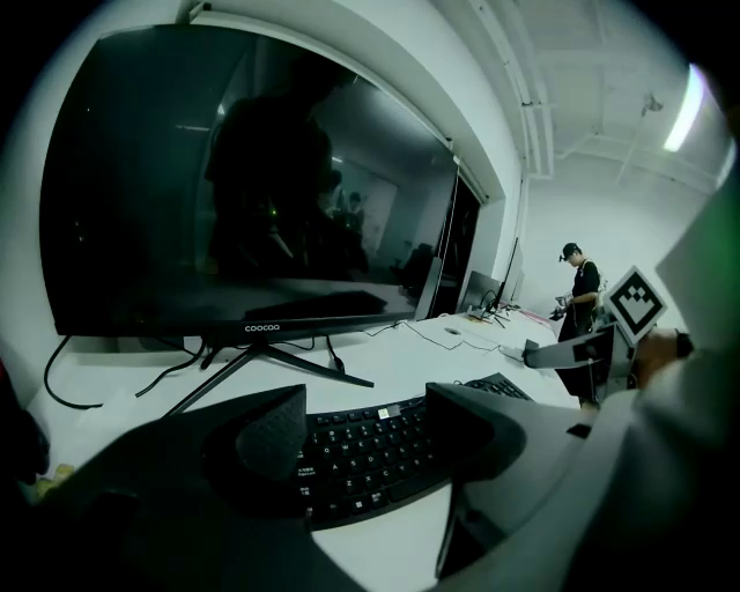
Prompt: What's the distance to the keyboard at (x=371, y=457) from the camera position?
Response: 14.9 cm

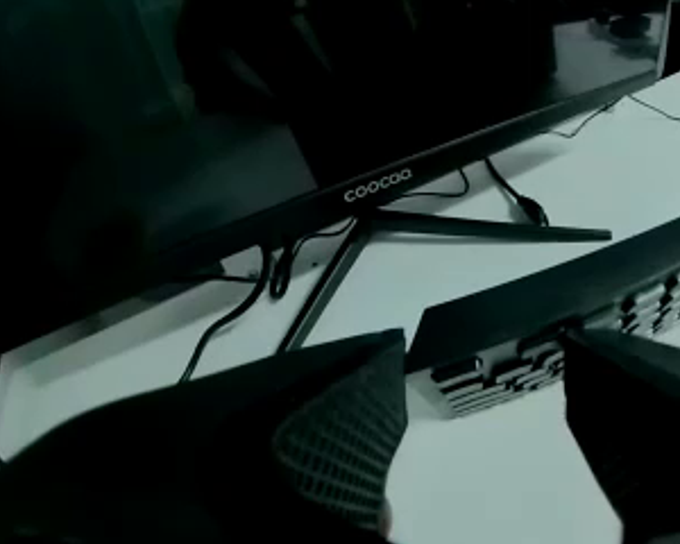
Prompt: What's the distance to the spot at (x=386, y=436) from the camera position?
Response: 10.0 cm

